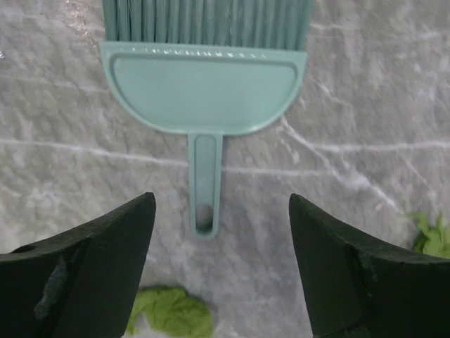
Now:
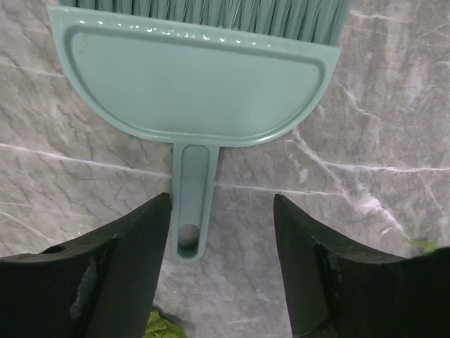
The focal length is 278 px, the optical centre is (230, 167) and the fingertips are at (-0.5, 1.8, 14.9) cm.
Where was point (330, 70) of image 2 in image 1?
[301, 69]
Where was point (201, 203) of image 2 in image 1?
[213, 185]
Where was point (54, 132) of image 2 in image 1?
[100, 134]
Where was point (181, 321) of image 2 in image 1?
[205, 302]
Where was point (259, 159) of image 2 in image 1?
[257, 145]
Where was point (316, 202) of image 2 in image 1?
[310, 181]
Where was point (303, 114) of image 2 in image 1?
[285, 105]
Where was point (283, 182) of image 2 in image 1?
[279, 164]
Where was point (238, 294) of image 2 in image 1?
[253, 274]
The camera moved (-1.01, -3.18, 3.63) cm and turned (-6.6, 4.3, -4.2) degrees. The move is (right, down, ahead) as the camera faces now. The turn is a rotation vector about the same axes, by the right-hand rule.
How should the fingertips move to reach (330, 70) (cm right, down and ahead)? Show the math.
In image 1: (301, 69)
Lens distortion: small
Without the rotation = (301, 69) rotated by (6.6, -4.3, 4.2) degrees = (290, 38)
Parallax in x = 290 − 330 = -40 px
Pixels from centre = 290 − 230 = 60 px
Depth = (focal length × move right − pixels from centre × move ahead) ÷ parallax = (278 × (-1.01) − 60 × 3.63) ÷ (-40) = (-280.78 − 217.8) ÷ (-40) = -498.58 ÷ (-40) = 12.5 cm
Right of the camera = (x − centre x) × depth ÷ focal length = (330 − 230) × 12.5 ÷ 278 = 4.5 cm
Down from the camera = (y − centre y) × depth ÷ focal length = (70 − 167) × 12.5 ÷ 278 = -4.4 cm
Offset = (right, down, depth) − fingertips = (4.5, -4.4, 12.5) − (-0.5, 1.8, 14.9) = (5.0, -6.2, -2.4) cm
If I closed now, would that point be between the fingertips? no
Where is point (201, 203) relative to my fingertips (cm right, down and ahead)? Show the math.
In image 1: (213, 185)
Lens distortion: small
Without the rotation = (213, 185) rotated by (6.6, -4.3, 4.2) degrees = (192, 151)
Parallax in y = 151 − 203 = -52 px
Pixels from centre = 151 − 167 = -16 px
Depth = (focal length × move down − pixels from centre × move ahead) ÷ parallax = (278 × (-3.18) − (-16) × 3.63) ÷ (-52) = (-884.04 − (-58.08)) ÷ (-52) = -825.96 ÷ (-52) = 15.9 cm
Right of the camera = (x − centre x) × depth ÷ focal length = (201 − 230) × 15.9 ÷ 278 = -1.7 cm
Down from the camera = (y − centre y) × depth ÷ focal length = (203 − 167) × 15.9 ÷ 278 = 2.1 cm
Offset = (right, down, depth) − fingertips = (-1.7, 2.1, 15.9) − (-0.5, 1.8, 14.9) = (-1.2, 0.3, 1.0) cm
If I closed now, would that point be between the fingertips? yes
